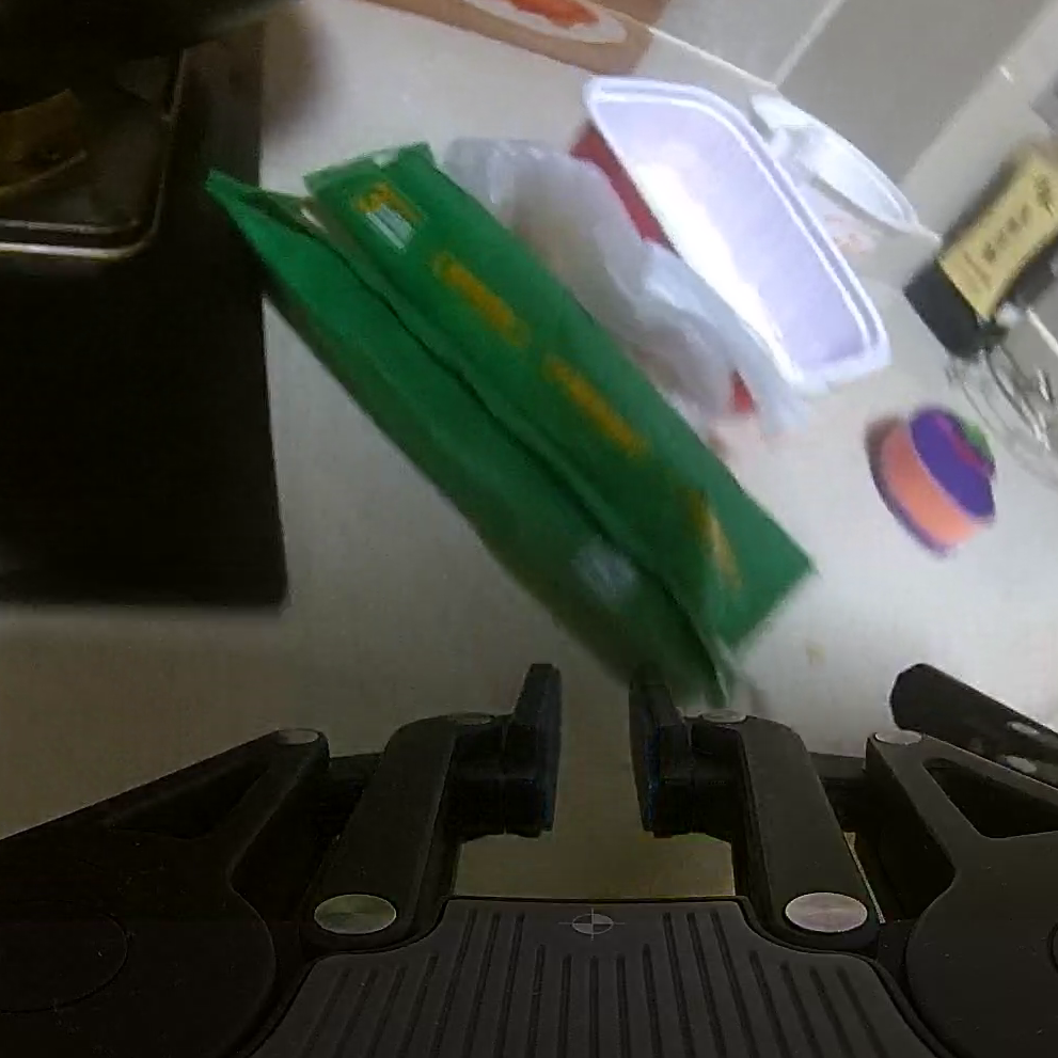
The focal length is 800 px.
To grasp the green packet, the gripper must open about 76 mm.
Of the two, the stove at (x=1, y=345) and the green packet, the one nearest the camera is the stove.
